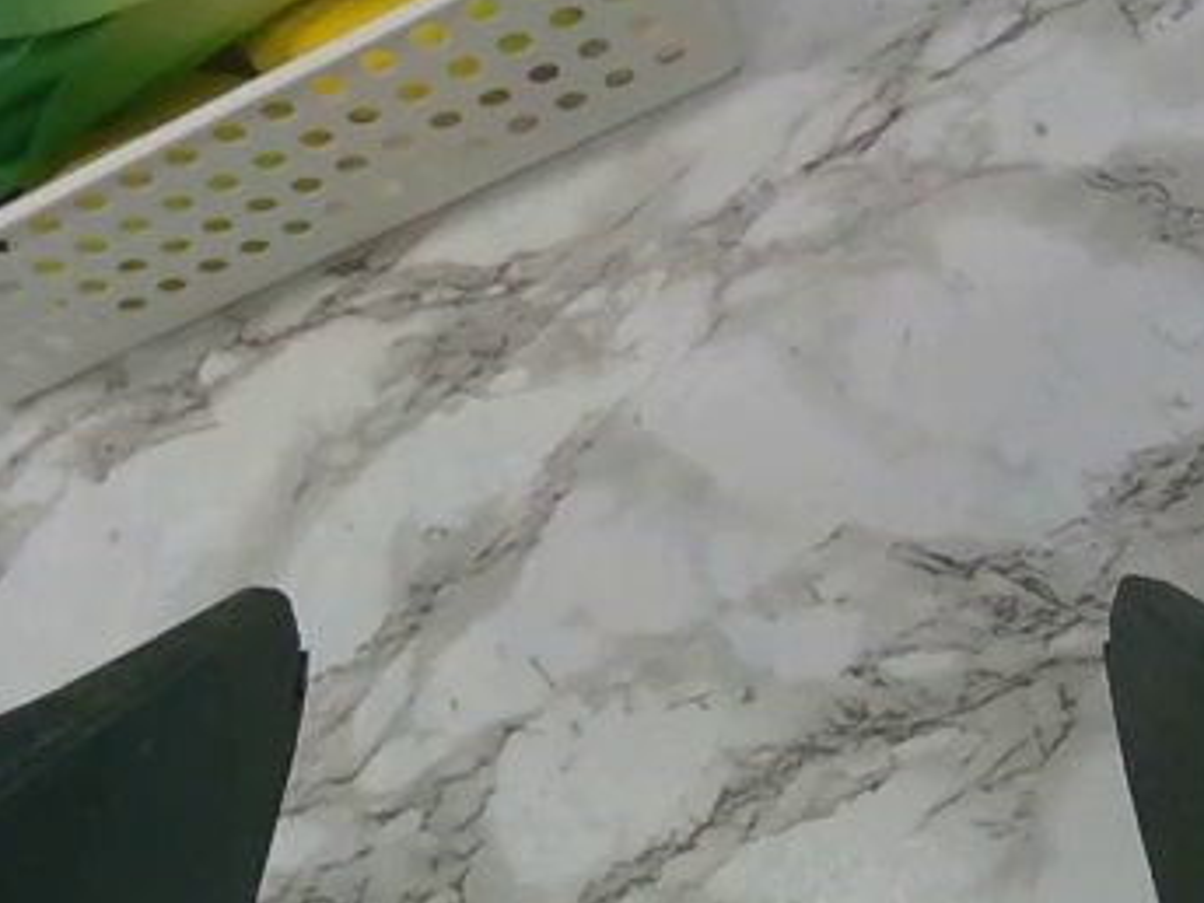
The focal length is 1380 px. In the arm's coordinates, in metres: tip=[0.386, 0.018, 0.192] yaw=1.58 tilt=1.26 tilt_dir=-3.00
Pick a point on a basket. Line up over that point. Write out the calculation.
Basket: at (593, 26)
Going straight down, the gripper lands at: (1014, 789)
Gap right in the picture: about -0.081 m
Gap up in the picture: about 0.185 m
Picture right, in the arm's axes = (cos(yaw), sin(yaw)) = (cos(1.58), sin(1.58)) = (-0.009, 1.000)
Picture up, in the arm's axes = (-sin(yaw), cos(yaw)) = (-1.000, -0.009)
Move = gap right * picture right + gap up * picture up = -0.081 * (-0.009, 1.000) + 0.185 * (-1.000, -0.009) = (-0.184, -0.083) m
Target = tip + move = (0.386, 0.018) + (-0.184, -0.083) = (0.202, -0.065) m
Distance to move = sqrt((-0.184)^2 + (-0.083)^2) = 0.202 m
Lined up to begin with (within 0.02 m)? 0.202 >= 0.02, so no
